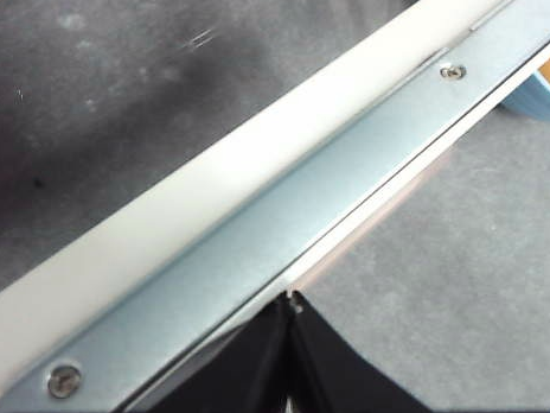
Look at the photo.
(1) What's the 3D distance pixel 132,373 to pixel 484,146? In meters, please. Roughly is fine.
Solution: 0.25 m.
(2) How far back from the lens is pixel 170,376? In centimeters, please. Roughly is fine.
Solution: 11 cm.
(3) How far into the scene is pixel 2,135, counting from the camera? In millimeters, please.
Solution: 222 mm.
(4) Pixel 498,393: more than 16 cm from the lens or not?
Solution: Yes.
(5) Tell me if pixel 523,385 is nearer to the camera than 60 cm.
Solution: Yes.
